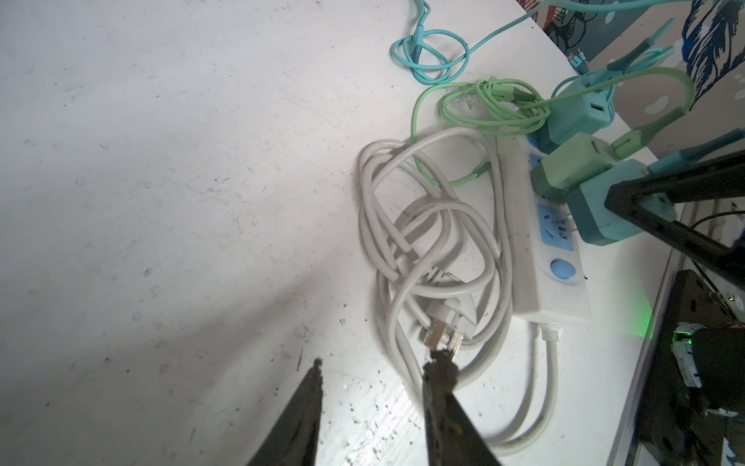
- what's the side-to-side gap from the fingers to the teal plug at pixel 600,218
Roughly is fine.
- Best guess: 16 cm to the right.
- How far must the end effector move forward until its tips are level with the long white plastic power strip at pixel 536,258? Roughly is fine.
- I'd say 11 cm.
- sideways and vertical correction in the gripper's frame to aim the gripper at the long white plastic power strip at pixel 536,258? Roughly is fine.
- It's 13 cm to the right and 2 cm down.
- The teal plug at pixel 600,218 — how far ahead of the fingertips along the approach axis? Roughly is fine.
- Roughly 10 cm ahead of the tips.
